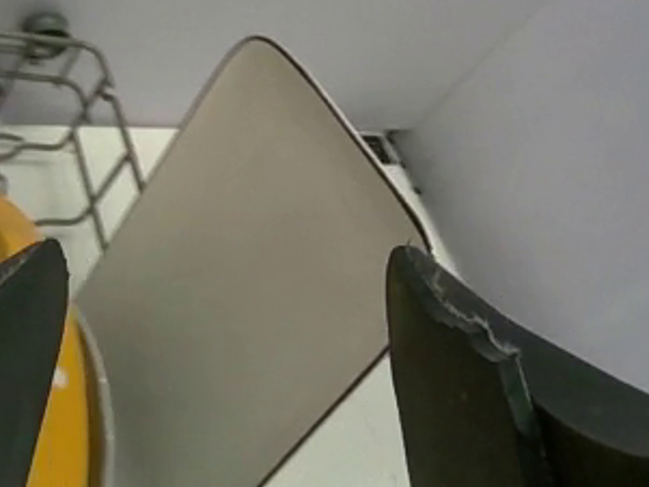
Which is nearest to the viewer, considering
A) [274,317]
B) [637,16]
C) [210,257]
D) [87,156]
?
[274,317]

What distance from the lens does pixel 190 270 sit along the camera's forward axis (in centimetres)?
38.3

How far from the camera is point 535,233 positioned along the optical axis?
0.74 m

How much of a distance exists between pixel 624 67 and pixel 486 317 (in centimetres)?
61.3

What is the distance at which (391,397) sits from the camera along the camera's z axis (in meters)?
0.62

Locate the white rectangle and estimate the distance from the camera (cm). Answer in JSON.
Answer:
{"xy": [240, 313], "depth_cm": 35.9}

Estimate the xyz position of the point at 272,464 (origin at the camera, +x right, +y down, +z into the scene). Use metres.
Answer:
(-0.021, 0.086, 0.339)

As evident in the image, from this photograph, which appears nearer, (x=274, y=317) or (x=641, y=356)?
(x=274, y=317)

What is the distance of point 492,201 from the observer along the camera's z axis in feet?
2.51

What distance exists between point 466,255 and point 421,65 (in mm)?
181

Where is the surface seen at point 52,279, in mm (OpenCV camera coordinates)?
(-45, 6, 139)

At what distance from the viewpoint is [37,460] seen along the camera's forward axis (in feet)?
0.87

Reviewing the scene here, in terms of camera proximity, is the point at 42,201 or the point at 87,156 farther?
the point at 87,156

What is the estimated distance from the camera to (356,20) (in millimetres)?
631

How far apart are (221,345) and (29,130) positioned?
0.897 feet

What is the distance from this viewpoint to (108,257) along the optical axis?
0.42 m

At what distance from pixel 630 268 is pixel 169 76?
385 millimetres

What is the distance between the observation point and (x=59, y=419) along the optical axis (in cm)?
27.3
